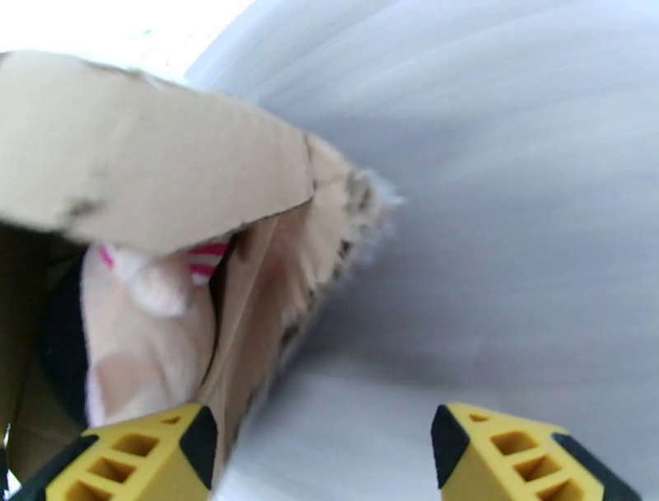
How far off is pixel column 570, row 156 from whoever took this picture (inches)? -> 3.7 in
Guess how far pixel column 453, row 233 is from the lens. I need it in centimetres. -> 12.4 cm
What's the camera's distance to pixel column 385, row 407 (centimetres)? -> 13.0 cm
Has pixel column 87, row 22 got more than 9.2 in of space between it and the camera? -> Yes
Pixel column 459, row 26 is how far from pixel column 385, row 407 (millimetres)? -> 179 mm
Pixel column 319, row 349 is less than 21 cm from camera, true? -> Yes
